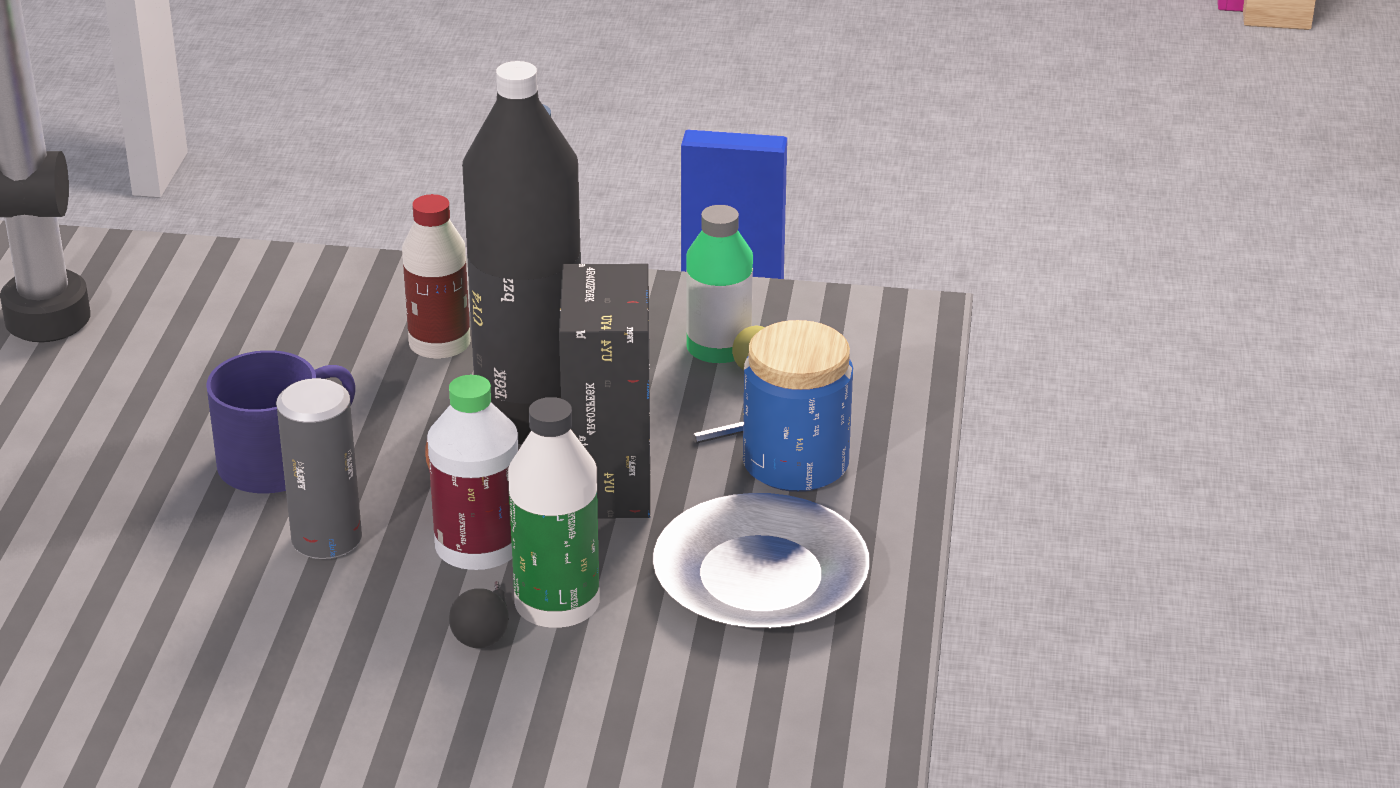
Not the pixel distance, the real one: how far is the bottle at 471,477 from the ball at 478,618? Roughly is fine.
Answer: 0.1 metres.
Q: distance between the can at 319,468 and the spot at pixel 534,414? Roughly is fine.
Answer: 0.2 metres.
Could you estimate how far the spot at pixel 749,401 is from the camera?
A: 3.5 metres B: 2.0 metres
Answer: B
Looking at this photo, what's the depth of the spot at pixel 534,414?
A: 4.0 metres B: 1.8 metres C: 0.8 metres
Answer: B
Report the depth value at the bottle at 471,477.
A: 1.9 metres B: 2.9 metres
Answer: A
